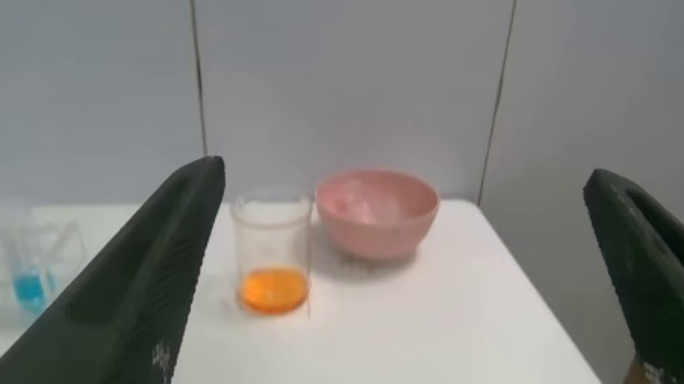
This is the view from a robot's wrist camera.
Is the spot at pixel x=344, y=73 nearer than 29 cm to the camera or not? No.
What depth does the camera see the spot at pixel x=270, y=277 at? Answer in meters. 0.470 m from the camera.
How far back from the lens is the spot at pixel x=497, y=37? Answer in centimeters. It's about 64.0 cm away.
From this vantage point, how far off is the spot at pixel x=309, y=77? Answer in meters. Roughly 0.638 m from the viewpoint.
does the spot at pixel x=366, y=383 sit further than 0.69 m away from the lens No.
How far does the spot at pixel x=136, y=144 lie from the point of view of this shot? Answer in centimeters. About 65.3 cm from the camera.
